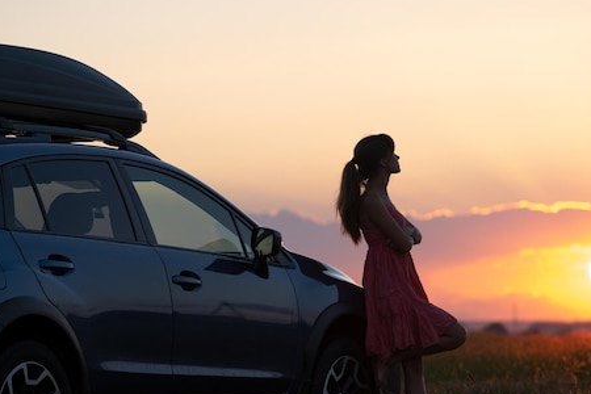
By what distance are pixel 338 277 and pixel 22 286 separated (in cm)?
301

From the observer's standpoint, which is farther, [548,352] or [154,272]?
[548,352]

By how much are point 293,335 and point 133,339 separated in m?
1.48

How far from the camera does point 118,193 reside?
27.1 ft

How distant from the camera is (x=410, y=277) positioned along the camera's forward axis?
391 inches

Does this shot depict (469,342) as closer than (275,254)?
No

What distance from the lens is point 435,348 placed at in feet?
31.9

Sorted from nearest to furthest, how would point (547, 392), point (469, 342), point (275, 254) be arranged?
point (275, 254)
point (547, 392)
point (469, 342)

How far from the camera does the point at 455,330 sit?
971cm

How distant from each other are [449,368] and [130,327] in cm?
1148

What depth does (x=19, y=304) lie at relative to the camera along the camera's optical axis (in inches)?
281

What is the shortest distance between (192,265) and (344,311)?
149cm

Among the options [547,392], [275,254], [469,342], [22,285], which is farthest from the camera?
[469,342]

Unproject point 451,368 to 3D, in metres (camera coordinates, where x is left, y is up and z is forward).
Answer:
(-2.09, -2.30, 18.89)

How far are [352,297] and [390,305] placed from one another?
10.6 inches

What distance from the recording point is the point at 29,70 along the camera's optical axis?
27.3ft

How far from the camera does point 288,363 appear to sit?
9052 mm

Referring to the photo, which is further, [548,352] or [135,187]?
[548,352]

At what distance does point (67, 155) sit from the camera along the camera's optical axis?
8.01 metres

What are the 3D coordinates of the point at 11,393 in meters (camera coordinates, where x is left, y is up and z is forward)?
(1.45, -1.00, 7.18)

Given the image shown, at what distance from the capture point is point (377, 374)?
970 cm

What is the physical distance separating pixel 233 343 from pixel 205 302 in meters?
0.35

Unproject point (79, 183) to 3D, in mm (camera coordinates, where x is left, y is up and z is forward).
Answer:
(1234, 79, 8060)
